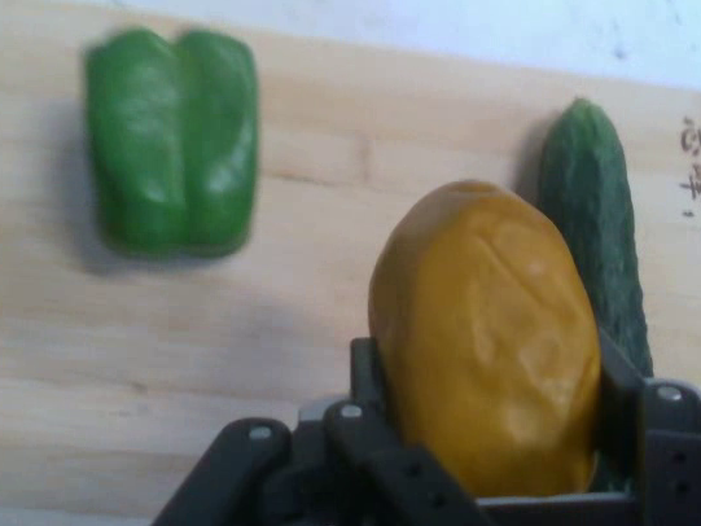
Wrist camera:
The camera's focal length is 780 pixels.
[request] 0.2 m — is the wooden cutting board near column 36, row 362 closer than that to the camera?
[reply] No
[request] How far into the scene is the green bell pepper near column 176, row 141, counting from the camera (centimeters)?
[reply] 28.0 cm
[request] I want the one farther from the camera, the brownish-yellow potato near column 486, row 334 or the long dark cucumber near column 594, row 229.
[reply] The long dark cucumber
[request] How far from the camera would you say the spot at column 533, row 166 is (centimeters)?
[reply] 36.3 cm
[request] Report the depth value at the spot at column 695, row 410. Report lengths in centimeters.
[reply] 13.5 cm
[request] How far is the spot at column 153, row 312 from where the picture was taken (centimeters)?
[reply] 32.1 cm
